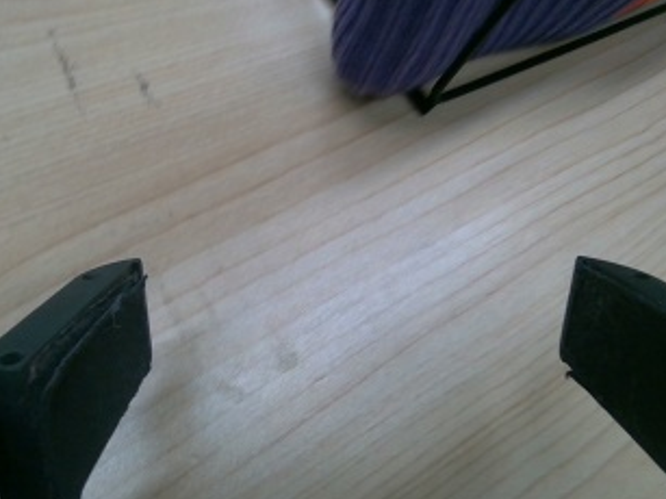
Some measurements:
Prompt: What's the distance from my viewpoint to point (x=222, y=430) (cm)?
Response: about 11.5 cm

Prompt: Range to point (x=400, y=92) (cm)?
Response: about 15.2 cm

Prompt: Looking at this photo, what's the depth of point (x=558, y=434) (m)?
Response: about 0.123 m

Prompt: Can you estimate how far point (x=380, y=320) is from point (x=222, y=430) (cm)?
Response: about 5.1 cm

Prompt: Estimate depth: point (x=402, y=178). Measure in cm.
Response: about 15.2 cm

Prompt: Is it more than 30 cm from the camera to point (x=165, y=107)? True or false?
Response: false

